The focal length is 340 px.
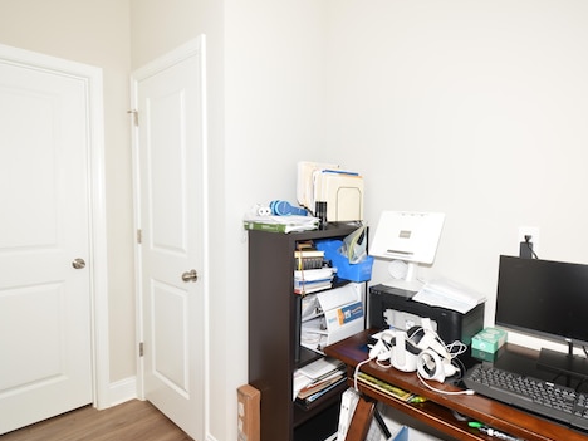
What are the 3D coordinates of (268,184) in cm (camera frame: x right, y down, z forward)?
(-13, -19, 178)

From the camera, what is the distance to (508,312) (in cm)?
133

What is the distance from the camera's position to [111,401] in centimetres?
228

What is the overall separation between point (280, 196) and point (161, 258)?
85 centimetres

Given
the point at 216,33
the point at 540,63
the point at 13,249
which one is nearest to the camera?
the point at 540,63

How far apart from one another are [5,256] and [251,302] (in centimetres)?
144

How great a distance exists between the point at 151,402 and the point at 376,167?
2107mm

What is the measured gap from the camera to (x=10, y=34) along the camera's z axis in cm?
188

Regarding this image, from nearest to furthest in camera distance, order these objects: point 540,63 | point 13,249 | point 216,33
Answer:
point 540,63 → point 216,33 → point 13,249

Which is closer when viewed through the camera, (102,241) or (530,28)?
(530,28)

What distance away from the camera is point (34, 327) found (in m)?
2.05

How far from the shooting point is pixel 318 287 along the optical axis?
1.63 m

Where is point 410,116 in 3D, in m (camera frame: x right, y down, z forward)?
(0.61, -0.54, 1.72)

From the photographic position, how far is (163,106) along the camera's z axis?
2.00 meters

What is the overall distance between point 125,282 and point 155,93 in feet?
4.12

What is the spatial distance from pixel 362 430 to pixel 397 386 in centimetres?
27

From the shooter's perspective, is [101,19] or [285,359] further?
[101,19]

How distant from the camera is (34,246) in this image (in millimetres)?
2033

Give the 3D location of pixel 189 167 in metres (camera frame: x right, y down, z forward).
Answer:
(-0.56, -0.29, 1.84)

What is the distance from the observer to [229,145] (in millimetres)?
1612

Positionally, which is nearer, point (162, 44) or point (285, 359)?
point (285, 359)

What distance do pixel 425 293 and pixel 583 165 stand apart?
78 centimetres

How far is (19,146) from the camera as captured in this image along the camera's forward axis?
1.95m
